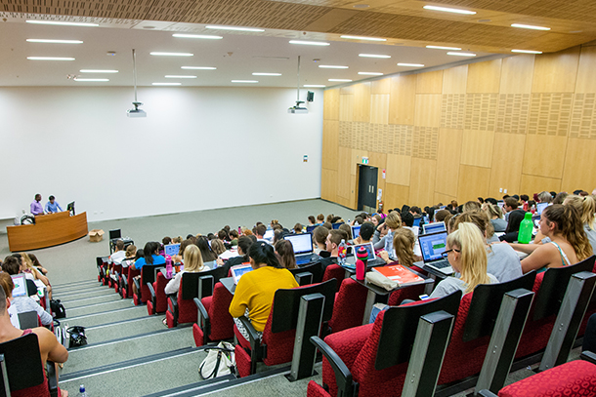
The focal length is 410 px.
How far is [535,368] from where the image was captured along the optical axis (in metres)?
3.24

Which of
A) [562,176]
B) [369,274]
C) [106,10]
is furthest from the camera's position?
[562,176]

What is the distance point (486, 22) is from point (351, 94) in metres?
10.3

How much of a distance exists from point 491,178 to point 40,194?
15.2m

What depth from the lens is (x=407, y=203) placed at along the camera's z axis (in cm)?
1520

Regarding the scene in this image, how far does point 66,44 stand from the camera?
295 inches

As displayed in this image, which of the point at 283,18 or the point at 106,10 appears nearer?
the point at 106,10

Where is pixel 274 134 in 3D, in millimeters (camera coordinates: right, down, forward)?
(-1141, -2911, 18666)

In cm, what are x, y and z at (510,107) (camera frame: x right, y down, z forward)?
(567, -243, 1175)

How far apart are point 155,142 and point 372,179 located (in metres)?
8.89

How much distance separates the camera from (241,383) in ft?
10.5

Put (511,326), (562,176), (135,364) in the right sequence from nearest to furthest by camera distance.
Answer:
(511,326), (135,364), (562,176)

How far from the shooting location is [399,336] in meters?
2.43

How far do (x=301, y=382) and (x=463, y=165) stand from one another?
1137cm

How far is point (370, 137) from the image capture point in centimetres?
1683

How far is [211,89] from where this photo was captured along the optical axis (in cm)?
1687

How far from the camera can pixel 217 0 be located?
5438 millimetres

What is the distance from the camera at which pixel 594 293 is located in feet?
11.4

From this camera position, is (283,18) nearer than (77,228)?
Yes

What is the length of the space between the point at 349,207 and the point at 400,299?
15186mm

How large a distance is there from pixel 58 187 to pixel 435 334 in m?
15.8

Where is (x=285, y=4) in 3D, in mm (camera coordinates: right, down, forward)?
(-192, -2713, 5832)
